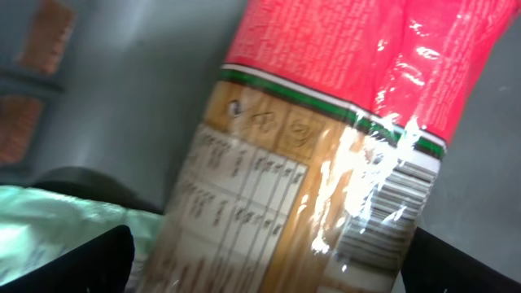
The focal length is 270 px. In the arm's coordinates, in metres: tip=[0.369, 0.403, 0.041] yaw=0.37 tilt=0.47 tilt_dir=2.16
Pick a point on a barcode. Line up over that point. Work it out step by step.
Barcode: pixel (375, 238)
Going straight down, the gripper lands at: (259, 241)
Error right in the picture ≈ 0.036 m
Error up in the picture ≈ 0.007 m
Picture right, in the arm's axes = (cos(yaw), sin(yaw)) = (cos(0.37), sin(0.37)) = (0.932, 0.362)
Picture up, in the arm's axes = (-sin(yaw), cos(yaw)) = (-0.362, 0.932)
Move = error right * picture right + error up * picture up = 0.036 * (0.932, 0.362) + 0.007 * (-0.362, 0.932) = (0.031, 0.020) m
Goal = tip + move = (0.369, 0.403) + (0.031, 0.020) = (0.400, 0.423) m
Distance to move = sqrt(0.031^2 + 0.020^2) = 0.037 m
Lined up before moving (within 0.02 m)? 0.037 >= 0.02, so no
